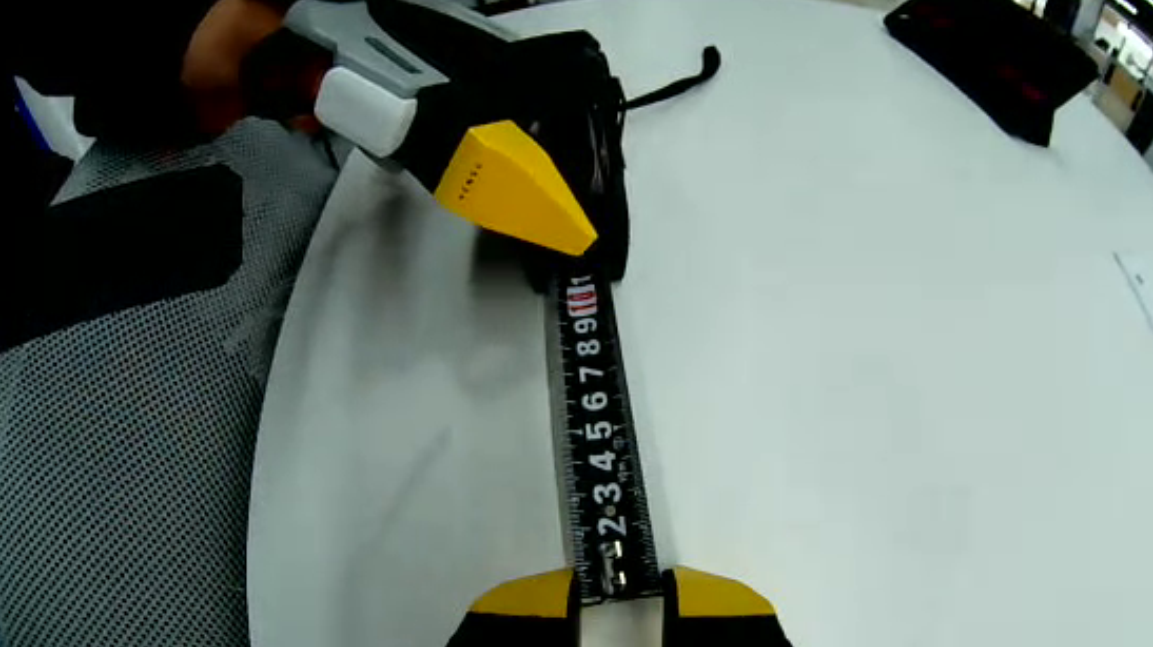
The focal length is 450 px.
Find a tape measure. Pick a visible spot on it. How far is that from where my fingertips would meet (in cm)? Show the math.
Where the fingertips would meet: at (636, 552), depth: about 12.5 cm
Tape measure: at (606, 513), depth: about 11.4 cm
Forward = object depth - fingertip depth = 11.4 - 12.5 = -1.1 cm
Right of the fingertips: about -0.9 cm
Down from the fingertips: about -1.8 cm
Distance = sqrt(forward^2 + right^2 + down^2) = sqrt((-1.1)^2 + (-0.9)^2 + (-1.8)^2) = 2.3 cm
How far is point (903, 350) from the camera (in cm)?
15.7
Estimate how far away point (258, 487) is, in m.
0.143
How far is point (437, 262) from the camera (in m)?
0.194
